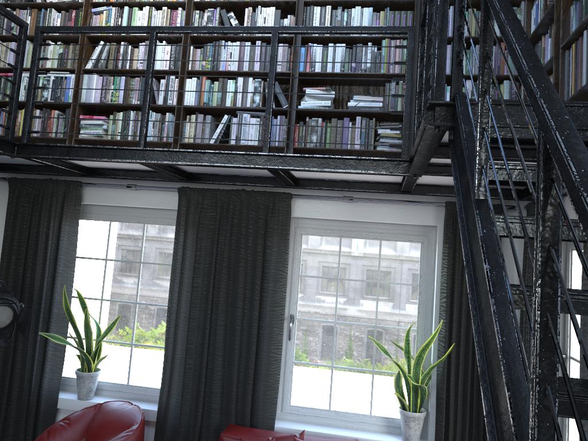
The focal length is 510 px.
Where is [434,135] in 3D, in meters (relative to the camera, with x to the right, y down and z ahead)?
(0.56, -0.34, 2.02)

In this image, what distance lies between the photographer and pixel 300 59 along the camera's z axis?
386 cm

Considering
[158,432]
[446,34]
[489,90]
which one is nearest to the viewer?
[489,90]

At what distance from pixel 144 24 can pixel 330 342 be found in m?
2.98

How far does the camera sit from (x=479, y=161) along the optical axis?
52.7 inches

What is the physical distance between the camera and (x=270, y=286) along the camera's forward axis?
392cm

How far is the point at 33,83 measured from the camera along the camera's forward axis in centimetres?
346

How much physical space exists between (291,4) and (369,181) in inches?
59.9

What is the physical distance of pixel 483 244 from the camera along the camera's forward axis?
120 cm

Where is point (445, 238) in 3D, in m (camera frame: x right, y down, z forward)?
(1.12, 0.13, 3.77)

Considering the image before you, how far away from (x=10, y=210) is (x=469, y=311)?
12.5ft

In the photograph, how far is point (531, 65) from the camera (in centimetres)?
91

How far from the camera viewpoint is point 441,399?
12.1 feet

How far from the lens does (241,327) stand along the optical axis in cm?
395

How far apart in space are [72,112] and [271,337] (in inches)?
95.4

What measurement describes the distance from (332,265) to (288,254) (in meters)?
0.39

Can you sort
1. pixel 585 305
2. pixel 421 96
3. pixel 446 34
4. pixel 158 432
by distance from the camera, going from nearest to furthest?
pixel 585 305, pixel 446 34, pixel 421 96, pixel 158 432

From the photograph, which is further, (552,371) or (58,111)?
(58,111)

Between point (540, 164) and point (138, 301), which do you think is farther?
point (138, 301)

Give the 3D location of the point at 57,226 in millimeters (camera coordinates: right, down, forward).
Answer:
(-1967, 47, 4242)

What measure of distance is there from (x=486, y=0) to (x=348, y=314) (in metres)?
3.03

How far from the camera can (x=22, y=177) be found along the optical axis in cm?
447

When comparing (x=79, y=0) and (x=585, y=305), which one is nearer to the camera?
(x=585, y=305)
